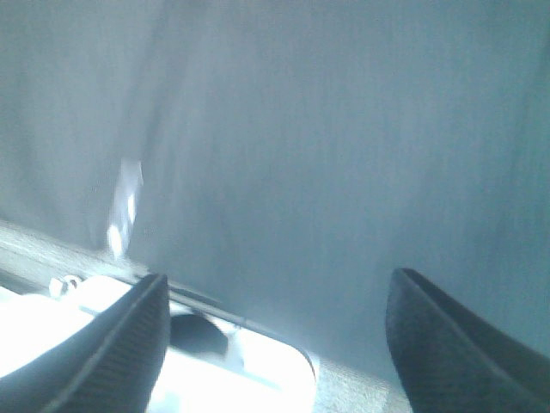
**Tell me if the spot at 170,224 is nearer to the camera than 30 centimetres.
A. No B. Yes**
A

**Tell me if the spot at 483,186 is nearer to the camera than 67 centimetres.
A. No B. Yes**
B

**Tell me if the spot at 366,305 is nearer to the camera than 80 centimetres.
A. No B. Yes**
B

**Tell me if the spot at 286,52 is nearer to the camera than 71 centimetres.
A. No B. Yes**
B

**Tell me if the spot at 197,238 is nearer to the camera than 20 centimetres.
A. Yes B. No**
B

